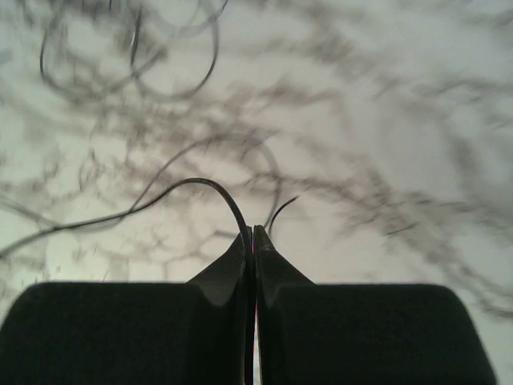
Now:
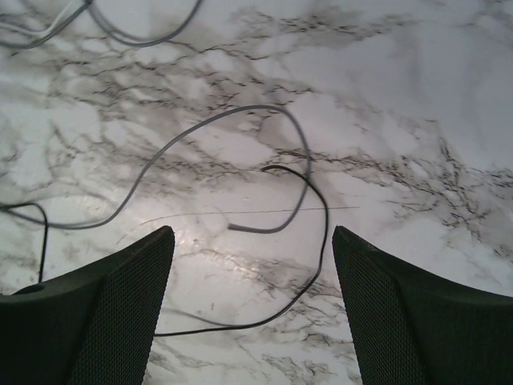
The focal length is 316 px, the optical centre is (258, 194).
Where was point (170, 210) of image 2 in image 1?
[169, 218]
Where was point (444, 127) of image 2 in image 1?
[372, 160]
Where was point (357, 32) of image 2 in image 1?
[309, 98]
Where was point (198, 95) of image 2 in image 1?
[201, 132]
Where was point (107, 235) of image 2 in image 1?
[113, 239]
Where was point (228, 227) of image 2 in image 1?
[215, 233]
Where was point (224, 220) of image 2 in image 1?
[213, 227]
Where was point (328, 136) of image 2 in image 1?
[292, 164]
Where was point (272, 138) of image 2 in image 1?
[251, 165]
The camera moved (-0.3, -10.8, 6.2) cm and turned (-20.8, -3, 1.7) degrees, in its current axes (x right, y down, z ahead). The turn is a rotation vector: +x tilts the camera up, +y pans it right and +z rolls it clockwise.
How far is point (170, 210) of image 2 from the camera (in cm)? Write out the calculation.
Match in image 1: (169, 218)
Lens distortion: small
Corrected for the turn = (169, 218) rotated by (20.8, 3, -1.7) degrees = (183, 104)
Shift in y = 104 − 210 = -106 px
Pixels from centre = 104 − 194 = -90 px
Depth = (focal length × move down − pixels from centre × move ahead) ÷ shift = (316 × (-10.8) − (-90) × 6.2) ÷ (-106) = (-3412.8 − (-558)) ÷ (-106) = -2854.8 ÷ (-106) = 26.9 cm
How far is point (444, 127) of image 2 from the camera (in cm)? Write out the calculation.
Match in image 1: (372, 160)
Lens distortion: small
Corrected for the turn = (372, 160) rotated by (20.8, 3, -1.7) degrees = (403, 27)
Shift in y = 27 − 127 = -100 px
Pixels from centre = 27 − 194 = -167 px
Depth = (focal length × move down − pixels from centre × move ahead) ÷ shift = (316 × (-10.8) − (-167) × 6.2) ÷ (-100) = (-3412.8 − (-1035.4)) ÷ (-100) = -2377.4 ÷ (-100) = 23.8 cm
